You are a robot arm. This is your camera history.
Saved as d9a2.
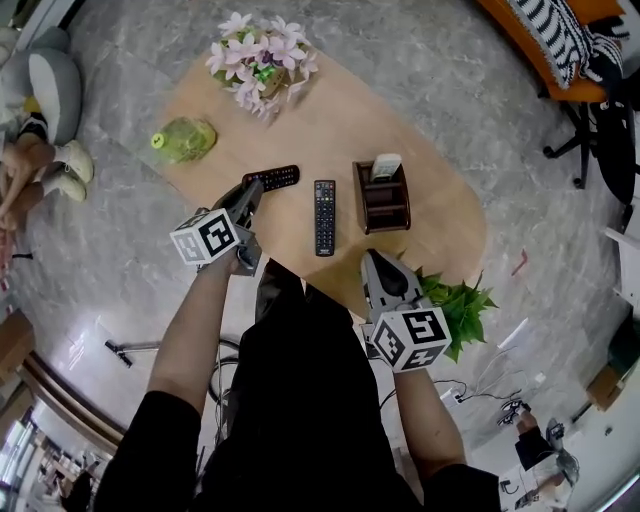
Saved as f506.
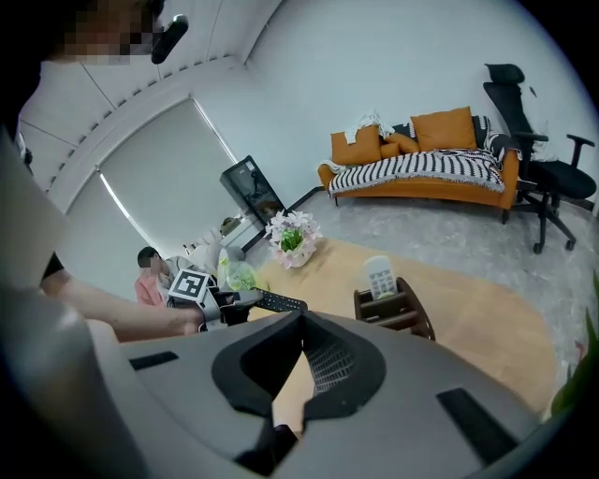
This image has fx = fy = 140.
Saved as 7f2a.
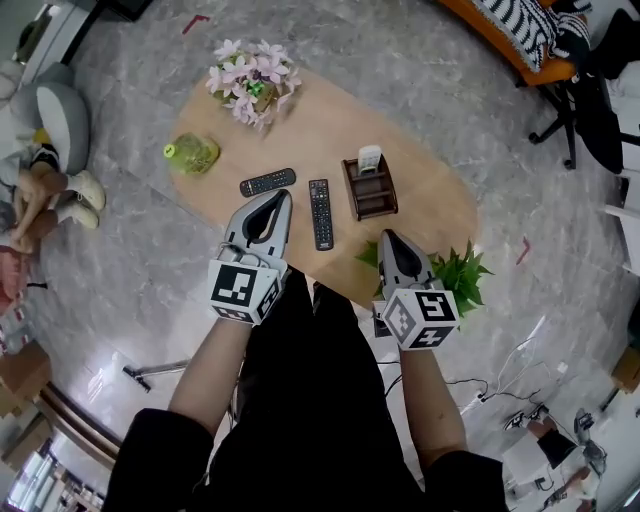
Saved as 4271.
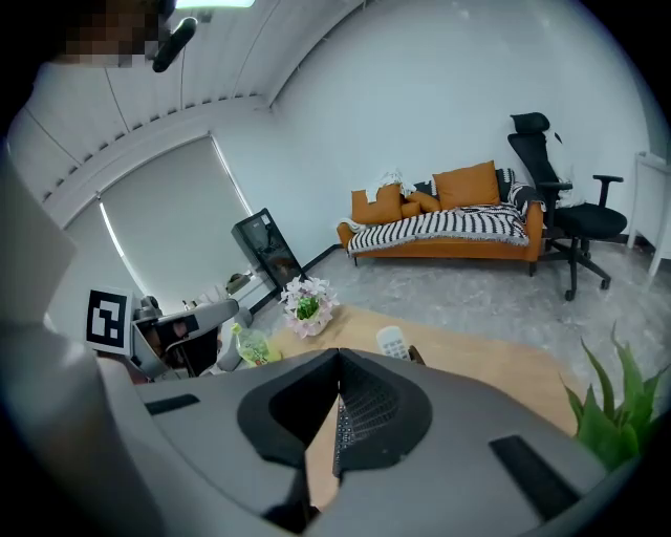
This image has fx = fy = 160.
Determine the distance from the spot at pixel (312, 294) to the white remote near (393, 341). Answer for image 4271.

29 cm

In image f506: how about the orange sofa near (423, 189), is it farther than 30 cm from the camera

Yes

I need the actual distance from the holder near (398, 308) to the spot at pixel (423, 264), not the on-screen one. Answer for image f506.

17 cm

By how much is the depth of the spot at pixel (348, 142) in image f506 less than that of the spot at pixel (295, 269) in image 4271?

61 cm

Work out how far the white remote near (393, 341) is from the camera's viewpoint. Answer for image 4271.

29 cm

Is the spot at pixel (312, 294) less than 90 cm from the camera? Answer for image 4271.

Yes

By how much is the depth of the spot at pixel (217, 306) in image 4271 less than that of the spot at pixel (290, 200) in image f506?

218 cm

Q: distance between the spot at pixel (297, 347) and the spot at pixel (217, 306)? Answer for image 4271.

45 cm

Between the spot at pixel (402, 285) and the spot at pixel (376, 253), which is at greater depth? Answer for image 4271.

The spot at pixel (376, 253)

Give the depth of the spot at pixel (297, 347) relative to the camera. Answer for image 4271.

54 cm

